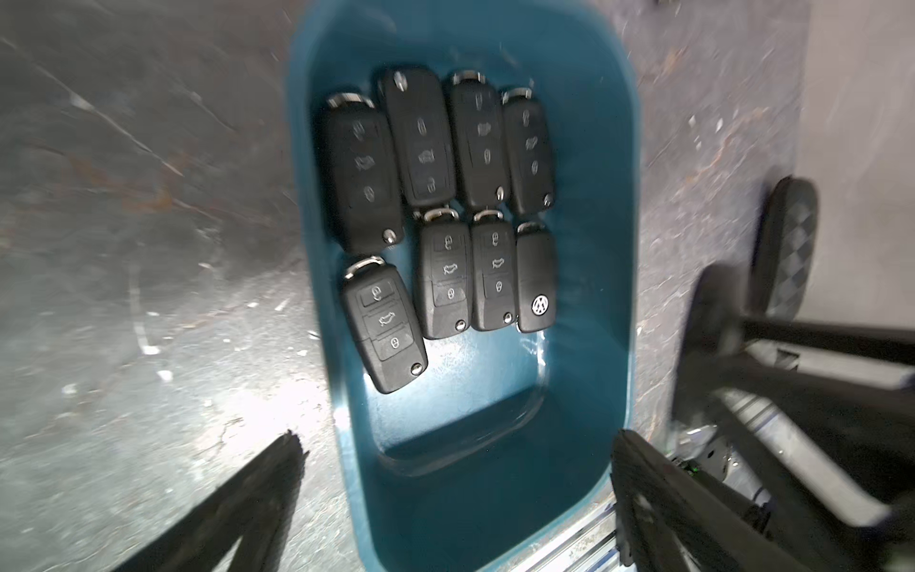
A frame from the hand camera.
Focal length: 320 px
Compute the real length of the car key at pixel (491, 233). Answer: 0.068 metres
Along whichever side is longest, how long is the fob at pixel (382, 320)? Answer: 0.068 metres
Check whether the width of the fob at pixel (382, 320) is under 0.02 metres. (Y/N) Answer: N
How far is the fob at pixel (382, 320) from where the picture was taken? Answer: 0.166 metres
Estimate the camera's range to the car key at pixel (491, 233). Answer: 0.187 metres
